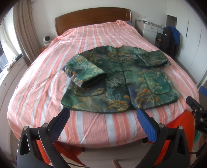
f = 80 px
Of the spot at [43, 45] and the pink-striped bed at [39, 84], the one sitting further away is the spot at [43, 45].
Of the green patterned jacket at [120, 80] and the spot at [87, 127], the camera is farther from the green patterned jacket at [120, 80].
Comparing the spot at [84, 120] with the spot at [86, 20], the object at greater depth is the spot at [86, 20].
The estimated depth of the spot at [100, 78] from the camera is 0.34 metres.
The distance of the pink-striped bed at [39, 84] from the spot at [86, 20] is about 1.76 metres.
